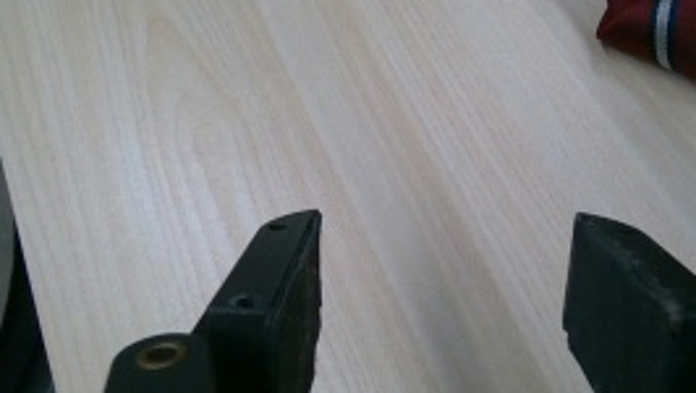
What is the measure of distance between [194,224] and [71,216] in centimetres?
4.4

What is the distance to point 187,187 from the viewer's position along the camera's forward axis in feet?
0.63

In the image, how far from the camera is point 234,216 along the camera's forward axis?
0.607ft

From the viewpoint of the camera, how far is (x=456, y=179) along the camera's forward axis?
17.4 centimetres

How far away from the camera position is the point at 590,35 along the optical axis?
18.0 centimetres

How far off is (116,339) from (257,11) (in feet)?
0.40

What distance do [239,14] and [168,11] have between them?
0.03 metres

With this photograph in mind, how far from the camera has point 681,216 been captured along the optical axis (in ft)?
0.51

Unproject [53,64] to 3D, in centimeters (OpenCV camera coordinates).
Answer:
(-10.8, -4.9, 22.0)

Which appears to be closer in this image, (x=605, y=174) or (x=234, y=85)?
(x=605, y=174)

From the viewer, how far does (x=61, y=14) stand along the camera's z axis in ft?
0.74

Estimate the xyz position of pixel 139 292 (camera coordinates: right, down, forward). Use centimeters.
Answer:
(-6.5, 3.0, 18.3)

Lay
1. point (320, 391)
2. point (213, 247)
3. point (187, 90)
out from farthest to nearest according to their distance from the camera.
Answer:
point (187, 90) → point (213, 247) → point (320, 391)

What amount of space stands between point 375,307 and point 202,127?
8.6 cm

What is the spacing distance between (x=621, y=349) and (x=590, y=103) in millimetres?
113

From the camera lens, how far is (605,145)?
16.7 cm

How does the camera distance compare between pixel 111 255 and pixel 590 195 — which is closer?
pixel 590 195

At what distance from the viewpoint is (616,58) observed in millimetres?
175

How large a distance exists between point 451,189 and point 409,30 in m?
0.06

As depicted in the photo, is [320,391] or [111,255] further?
[111,255]

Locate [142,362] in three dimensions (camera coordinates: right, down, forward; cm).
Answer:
(-2.4, 2.0, 6.9)

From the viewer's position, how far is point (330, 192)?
18.1 centimetres

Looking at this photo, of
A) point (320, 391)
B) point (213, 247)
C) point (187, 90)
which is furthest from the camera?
point (187, 90)
